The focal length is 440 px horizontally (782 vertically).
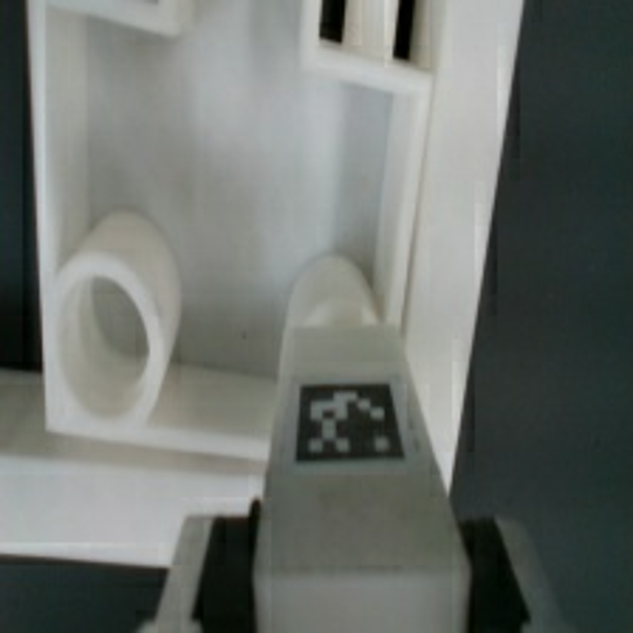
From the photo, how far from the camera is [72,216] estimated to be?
0.439 feet

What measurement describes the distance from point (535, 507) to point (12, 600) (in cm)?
21.0

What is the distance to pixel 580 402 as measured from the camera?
17.6 cm

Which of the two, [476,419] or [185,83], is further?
[476,419]

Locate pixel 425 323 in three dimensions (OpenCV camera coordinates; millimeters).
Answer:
(31, 2, 131)

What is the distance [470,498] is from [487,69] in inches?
4.05

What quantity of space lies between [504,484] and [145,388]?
0.138 meters

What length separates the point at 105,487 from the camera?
13.3 cm

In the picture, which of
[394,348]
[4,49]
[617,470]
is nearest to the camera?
[394,348]

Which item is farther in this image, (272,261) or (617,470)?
(617,470)

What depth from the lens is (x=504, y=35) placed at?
116 mm

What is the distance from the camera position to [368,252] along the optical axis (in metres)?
0.156

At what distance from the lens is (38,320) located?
152mm

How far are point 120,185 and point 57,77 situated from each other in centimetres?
2.5

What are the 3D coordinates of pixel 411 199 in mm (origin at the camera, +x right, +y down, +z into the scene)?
(25, -18, 125)

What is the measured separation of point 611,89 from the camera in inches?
5.95

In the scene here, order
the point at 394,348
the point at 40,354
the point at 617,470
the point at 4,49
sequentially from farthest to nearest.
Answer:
the point at 617,470
the point at 40,354
the point at 4,49
the point at 394,348

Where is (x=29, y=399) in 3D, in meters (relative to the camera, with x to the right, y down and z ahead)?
(-0.094, 0.016, 0.144)

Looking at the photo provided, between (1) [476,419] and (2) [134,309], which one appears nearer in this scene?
(2) [134,309]

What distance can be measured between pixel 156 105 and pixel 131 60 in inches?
0.40

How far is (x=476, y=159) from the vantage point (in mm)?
122

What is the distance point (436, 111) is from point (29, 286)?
134 mm

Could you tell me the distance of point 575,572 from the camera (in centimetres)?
19.4
